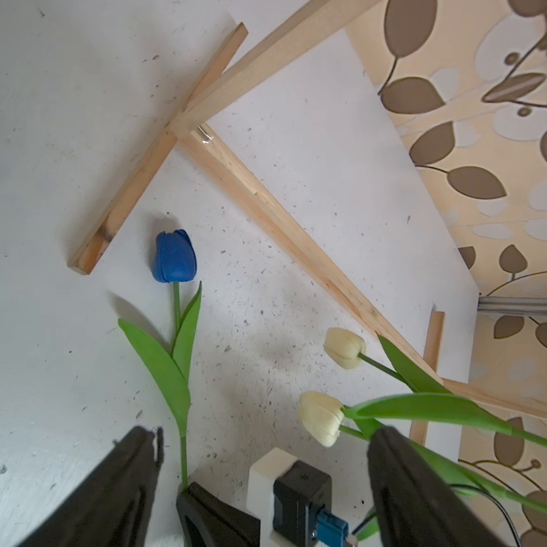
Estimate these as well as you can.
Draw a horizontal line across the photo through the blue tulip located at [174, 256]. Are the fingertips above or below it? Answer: below
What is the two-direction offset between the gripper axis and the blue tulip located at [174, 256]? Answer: left: 7.4 centimeters; down: 2.2 centimeters
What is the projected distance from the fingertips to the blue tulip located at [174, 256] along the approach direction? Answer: 17.0 centimeters
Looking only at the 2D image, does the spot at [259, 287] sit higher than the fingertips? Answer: yes
